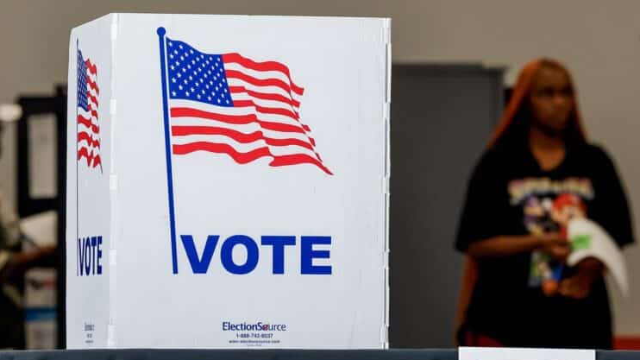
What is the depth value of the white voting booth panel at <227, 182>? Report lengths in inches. 122.8 in
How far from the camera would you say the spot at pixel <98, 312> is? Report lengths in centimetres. 313.6 cm
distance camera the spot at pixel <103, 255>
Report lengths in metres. 3.115 m
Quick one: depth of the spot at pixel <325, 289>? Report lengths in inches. 122.7 in
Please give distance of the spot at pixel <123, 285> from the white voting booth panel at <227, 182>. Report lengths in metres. 0.212 m
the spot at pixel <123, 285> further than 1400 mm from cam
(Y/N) Y
